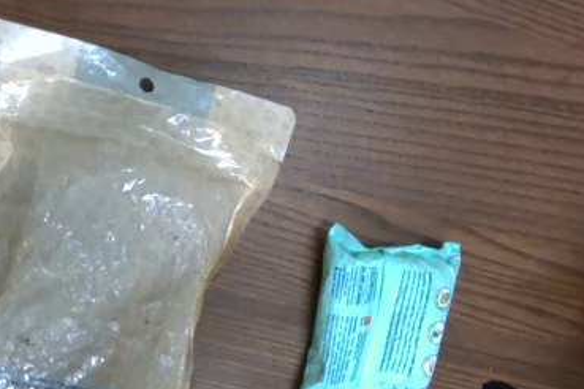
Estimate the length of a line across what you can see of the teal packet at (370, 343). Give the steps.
Physical size ≈ 7.0 cm
Opposite edges: (314, 333), (437, 355)
Apparent size = √((437 - 314)² + (355 - 333)²) = 125 px
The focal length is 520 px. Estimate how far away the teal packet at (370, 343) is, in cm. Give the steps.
Distance = focal length × physical size / apparent size = 520 × 7.0 / 125 = 29.1 cm
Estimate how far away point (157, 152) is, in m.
0.254
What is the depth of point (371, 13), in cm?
29.1
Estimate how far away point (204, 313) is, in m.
0.291
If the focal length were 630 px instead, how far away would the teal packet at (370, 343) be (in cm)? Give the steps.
Distance = focal length × physical size / apparent size = 630 × 7.0 / 125 = 35.3 cm
